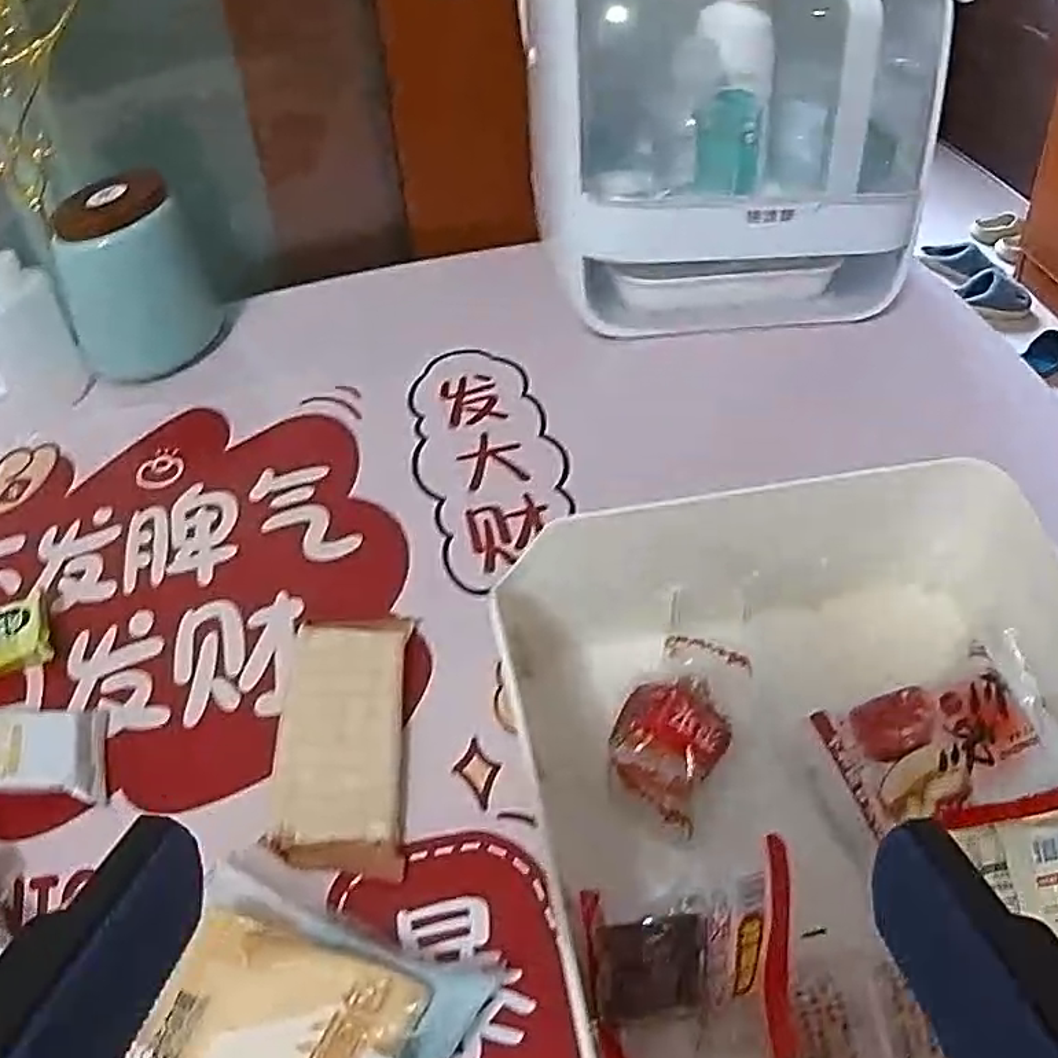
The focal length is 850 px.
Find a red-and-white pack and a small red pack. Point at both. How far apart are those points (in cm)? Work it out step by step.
Red-and-white pack: pixel (933, 748), depth: about 30.7 cm
Small red pack: pixel (672, 734), depth: about 32.7 cm
Difference in the image plane: about 10.5 cm
Depth difference = 32.7 - 30.7 = 2.0 cm
Total distance = sqrt(difference in the image plane^2 + depth difference^2) = sqrt(10.5^2 + 2.0^2) = 10.7 cm
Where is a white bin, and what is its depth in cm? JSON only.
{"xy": [900, 573], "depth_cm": 38.7}
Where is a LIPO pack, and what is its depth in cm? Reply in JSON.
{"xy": [1043, 871], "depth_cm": 26.1}
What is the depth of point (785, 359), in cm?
52.1
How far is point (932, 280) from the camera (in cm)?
58.2
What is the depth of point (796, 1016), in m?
0.243
